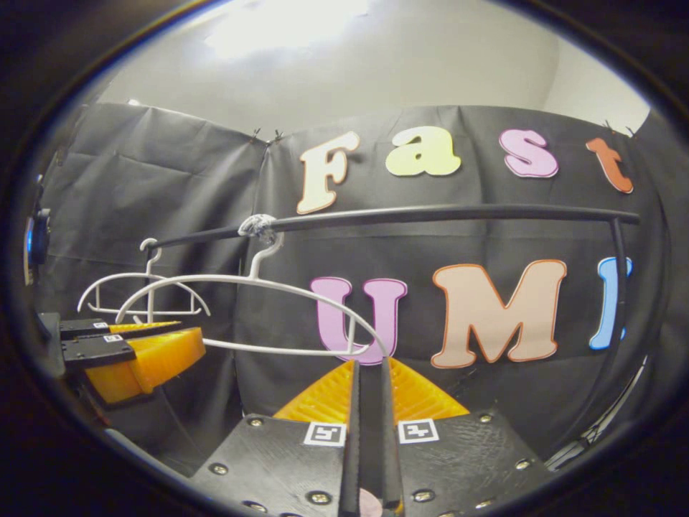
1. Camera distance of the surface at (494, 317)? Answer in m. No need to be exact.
about 0.44 metres
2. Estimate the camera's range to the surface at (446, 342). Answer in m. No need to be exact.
about 0.49 metres
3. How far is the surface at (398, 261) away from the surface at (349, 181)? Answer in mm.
about 363 millimetres
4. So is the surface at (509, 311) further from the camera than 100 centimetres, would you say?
no
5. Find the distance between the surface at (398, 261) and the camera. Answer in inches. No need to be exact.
about 23 inches
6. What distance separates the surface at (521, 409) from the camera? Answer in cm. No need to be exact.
about 34 centimetres
